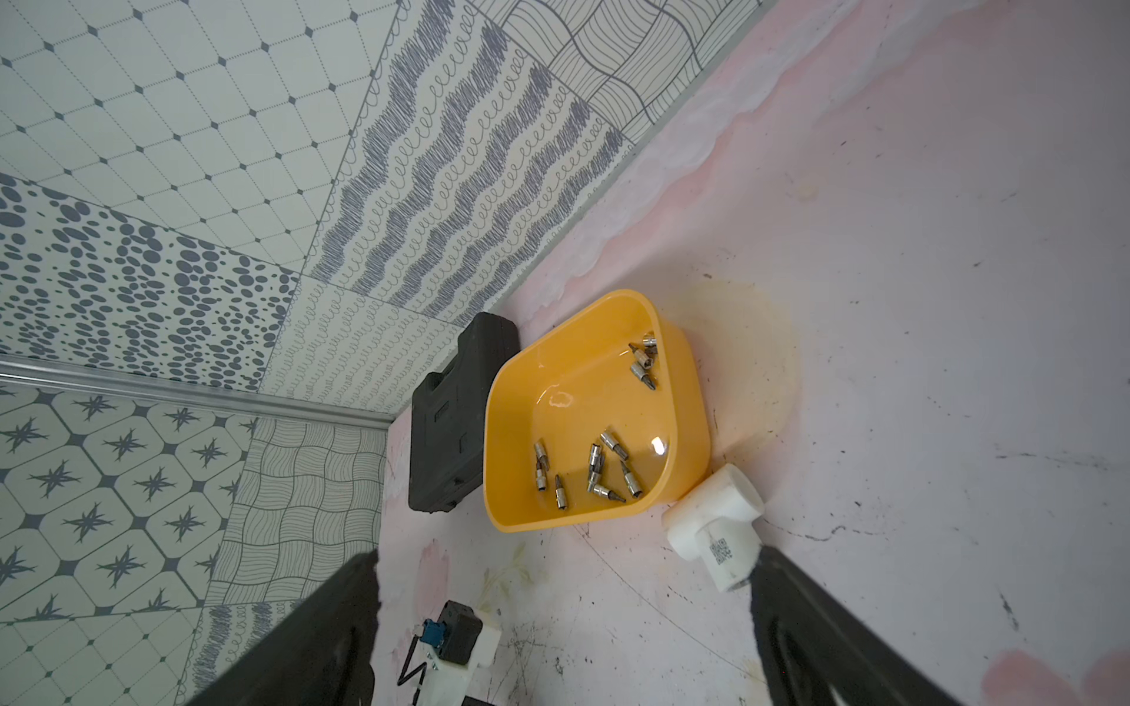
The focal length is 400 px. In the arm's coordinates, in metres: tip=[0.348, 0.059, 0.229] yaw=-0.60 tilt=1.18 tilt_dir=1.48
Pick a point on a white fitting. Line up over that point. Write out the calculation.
White fitting: pixel (708, 523)
Where the gripper would land: (860, 569)
Offset right in the image ≈ -0.067 m
Offset up in the image ≈ 0.023 m
Image right, in the arm's axes = (cos(yaw), sin(yaw)) = (cos(-0.60), sin(-0.60)) = (0.825, -0.565)
Image up, in the arm's axes = (-sin(yaw), cos(yaw)) = (0.565, 0.825)
Move = offset right × image right + offset up × image up = -0.067 × (0.825, -0.565) + 0.023 × (0.565, 0.825) = (-0.042, 0.057) m
Target = tip + move = (0.348, 0.059) + (-0.042, 0.057) = (0.306, 0.116) m
Distance to move = √((-0.042)² + 0.057²) = 0.071 m
Lined up already (within 0.02 m)? 0.071 ≥ 0.02, so no
